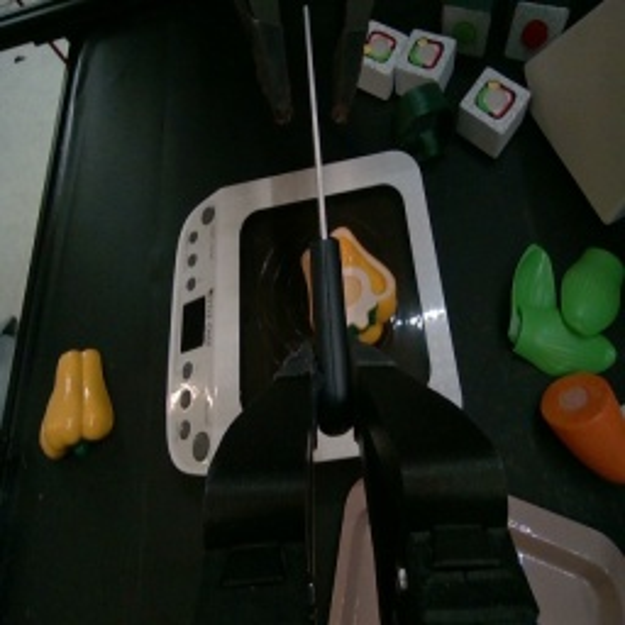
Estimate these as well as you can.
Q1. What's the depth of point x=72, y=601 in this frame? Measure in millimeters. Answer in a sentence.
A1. The estimated depth of point x=72, y=601 from the camera is 237 millimeters.

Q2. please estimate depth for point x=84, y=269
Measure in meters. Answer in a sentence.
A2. Point x=84, y=269 appears at a camera distance of 0.317 meters.

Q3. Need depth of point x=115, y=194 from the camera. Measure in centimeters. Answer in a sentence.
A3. In camera coordinates, point x=115, y=194 has a depth of 33.9 centimeters.

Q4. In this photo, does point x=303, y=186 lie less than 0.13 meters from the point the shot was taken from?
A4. No.

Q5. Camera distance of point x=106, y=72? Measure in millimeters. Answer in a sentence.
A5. Point x=106, y=72 appears at a camera distance of 396 millimeters.

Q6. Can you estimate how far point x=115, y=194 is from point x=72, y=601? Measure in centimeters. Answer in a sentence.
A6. A straight line from point x=72, y=601 to point x=115, y=194 would be 23.8 centimeters long.

